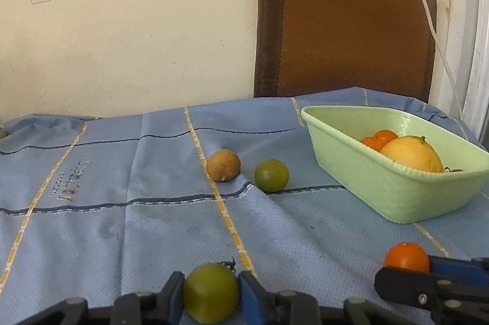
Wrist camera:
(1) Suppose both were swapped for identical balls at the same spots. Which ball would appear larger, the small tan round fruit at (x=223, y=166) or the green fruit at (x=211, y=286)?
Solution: The green fruit
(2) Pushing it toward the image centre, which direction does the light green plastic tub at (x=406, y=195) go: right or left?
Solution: Left
